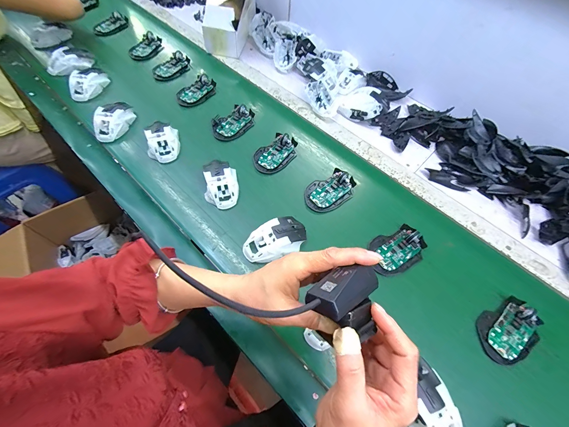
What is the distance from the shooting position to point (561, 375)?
1.291ft

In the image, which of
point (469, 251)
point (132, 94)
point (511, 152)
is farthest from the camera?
point (132, 94)

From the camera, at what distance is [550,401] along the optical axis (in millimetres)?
373

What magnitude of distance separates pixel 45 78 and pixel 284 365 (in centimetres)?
88.7

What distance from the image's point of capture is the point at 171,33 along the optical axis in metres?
0.749

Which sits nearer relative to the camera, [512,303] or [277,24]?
[512,303]

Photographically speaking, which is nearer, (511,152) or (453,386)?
(453,386)

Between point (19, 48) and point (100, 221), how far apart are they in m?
0.543

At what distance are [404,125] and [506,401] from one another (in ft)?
1.806

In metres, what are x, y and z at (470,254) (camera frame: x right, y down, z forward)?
(0.352, 0.077, 0.486)

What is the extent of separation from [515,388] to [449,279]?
16.8cm

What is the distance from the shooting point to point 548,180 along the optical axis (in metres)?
0.551

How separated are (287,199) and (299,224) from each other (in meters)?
0.073

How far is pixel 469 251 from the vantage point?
489 millimetres

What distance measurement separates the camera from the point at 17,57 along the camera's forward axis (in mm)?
697

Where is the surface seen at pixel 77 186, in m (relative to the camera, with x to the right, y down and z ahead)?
(-0.939, -0.122, 1.163)

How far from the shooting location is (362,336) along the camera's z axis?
0.727 ft

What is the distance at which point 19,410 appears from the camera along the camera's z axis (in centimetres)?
16.7

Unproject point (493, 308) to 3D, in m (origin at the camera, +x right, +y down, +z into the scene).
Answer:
(0.353, 0.161, 0.433)

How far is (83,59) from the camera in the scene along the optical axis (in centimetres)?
67.3

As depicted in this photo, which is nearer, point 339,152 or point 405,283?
point 405,283

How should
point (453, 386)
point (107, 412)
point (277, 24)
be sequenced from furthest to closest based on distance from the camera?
point (277, 24), point (453, 386), point (107, 412)

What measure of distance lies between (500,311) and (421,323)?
142 millimetres
